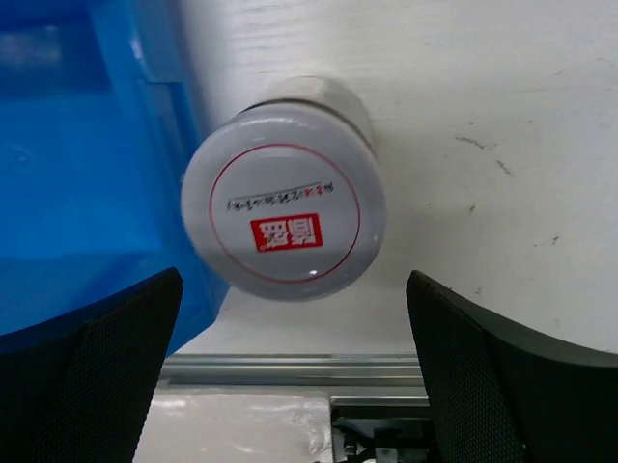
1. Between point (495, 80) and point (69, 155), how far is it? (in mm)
223 mm
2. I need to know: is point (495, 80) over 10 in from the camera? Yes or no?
No
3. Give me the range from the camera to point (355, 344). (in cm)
25.6 cm
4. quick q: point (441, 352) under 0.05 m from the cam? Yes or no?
No
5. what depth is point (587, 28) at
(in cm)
16.0 cm
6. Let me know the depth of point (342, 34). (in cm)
17.0 cm
